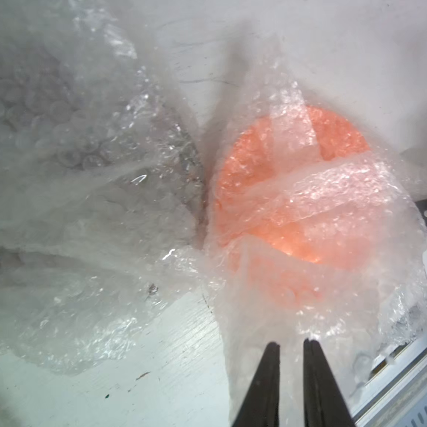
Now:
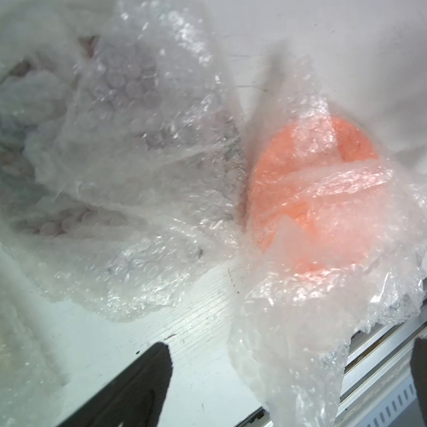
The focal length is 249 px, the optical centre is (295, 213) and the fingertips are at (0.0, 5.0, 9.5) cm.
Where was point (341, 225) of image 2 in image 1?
[324, 235]
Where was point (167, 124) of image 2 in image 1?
[85, 139]
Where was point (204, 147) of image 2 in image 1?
[144, 161]
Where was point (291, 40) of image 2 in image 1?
[254, 17]
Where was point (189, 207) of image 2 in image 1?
[130, 237]
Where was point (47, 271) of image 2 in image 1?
out of view
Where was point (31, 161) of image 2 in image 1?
out of view
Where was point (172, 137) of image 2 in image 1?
[97, 155]
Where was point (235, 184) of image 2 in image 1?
[191, 201]
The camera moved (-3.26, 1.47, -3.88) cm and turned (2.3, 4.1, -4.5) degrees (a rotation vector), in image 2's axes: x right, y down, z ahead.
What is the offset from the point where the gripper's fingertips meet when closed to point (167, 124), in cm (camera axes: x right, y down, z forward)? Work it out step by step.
Match in image 1: (85, 139)
Lens distortion: small
Corrected for the turn = (85, 139) rotated by (-2.3, -4.1, 4.5) degrees = (62, 128)
Shift in x = 62 - 167 = -105 px
Pixels from centre = 62 - 295 = -233 px
Depth = (focal length * move right - pixels from centre * move ahead) / shift = (249 * (-3.26) - (-233) * (-3.88)) / (-105) = (-811.74 - 904.04) / (-105) = -1715.78 / (-105) = 16.3 cm
Right of the camera: about -8.4 cm
Down from the camera: about -5.5 cm
Offset = (right, down, depth) - fingertips = (-8.4, -5.5, 16.3) - (0.0, 5.0, 9.5) = (-8.4, -10.5, 6.8) cm
Between the fingers? no
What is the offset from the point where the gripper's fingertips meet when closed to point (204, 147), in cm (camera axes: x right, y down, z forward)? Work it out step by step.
Match in image 1: (144, 161)
Lens distortion: small
Corrected for the turn = (144, 161) rotated by (-2.3, -4.1, 4.5) degrees = (124, 156)
Shift in x = 124 - 204 = -80 px
Pixels from centre = 124 - 295 = -171 px
Depth = (focal length * move right - pixels from centre * move ahead) / shift = (249 * (-3.26) - (-171) * (-3.88)) / (-80) = (-811.74 - 663.48) / (-80) = -1475.22 / (-80) = 18.4 cm
Right of the camera: about -6.7 cm
Down from the camera: about -4.6 cm
Offset = (right, down, depth) - fingertips = (-6.7, -4.6, 18.4) - (0.0, 5.0, 9.5) = (-6.7, -9.6, 8.9) cm
Between the fingers? no
